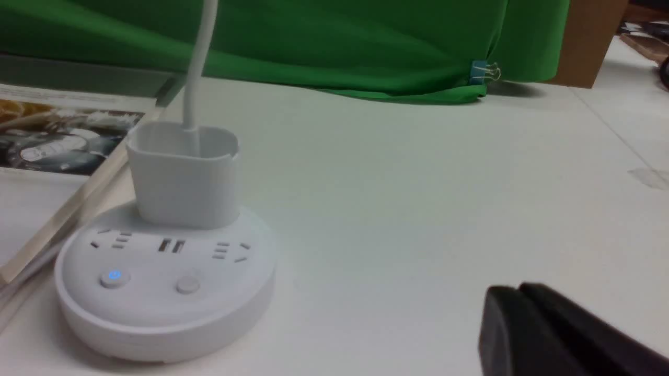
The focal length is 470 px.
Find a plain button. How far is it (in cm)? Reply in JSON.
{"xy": [115, 277], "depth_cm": 27.8}
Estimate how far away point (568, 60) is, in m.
0.72
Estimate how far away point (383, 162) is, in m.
0.49
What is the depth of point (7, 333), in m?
0.27
